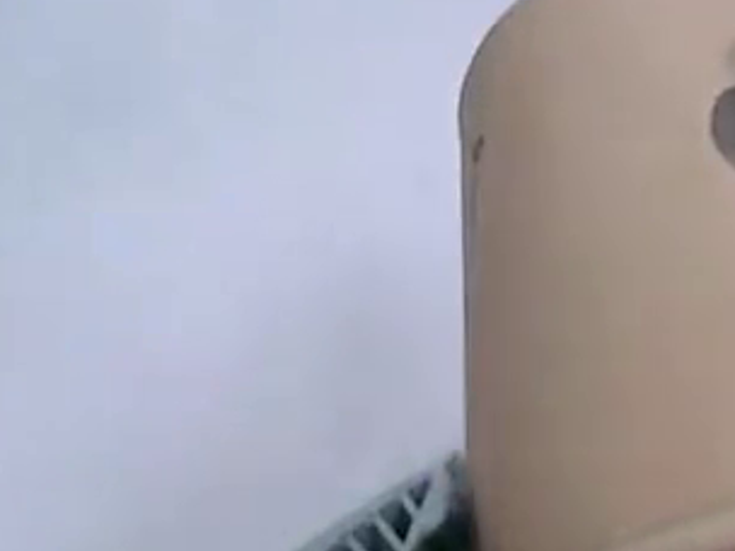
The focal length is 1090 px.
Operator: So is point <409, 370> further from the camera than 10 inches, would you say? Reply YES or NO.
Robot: YES
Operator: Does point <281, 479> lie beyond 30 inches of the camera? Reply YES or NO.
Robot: NO
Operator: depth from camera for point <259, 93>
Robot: 20 inches
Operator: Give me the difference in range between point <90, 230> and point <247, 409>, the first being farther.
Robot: 3 inches
